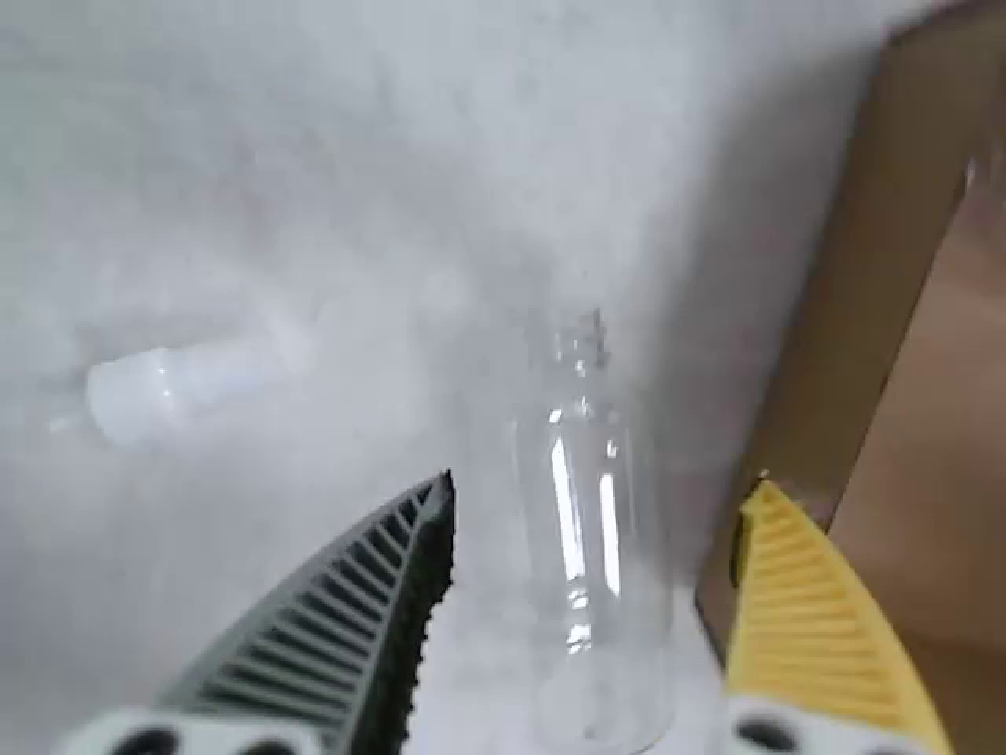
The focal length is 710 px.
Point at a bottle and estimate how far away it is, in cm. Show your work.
Pixel: (599, 596)
Edges: (526, 539), (645, 530)
Size in pixels = √((645 − 526)² + (539 − 530)²) = 119 px
Real size ≈ 3.6 cm
Depth = focal length × real size / size in pixels = 710 × 3.6 / 119 = 21.5 cm
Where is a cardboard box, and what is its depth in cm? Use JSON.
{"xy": [928, 543], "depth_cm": 21.0}
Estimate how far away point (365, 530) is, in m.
0.115
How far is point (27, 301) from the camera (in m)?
0.192
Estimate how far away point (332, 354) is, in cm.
19.7
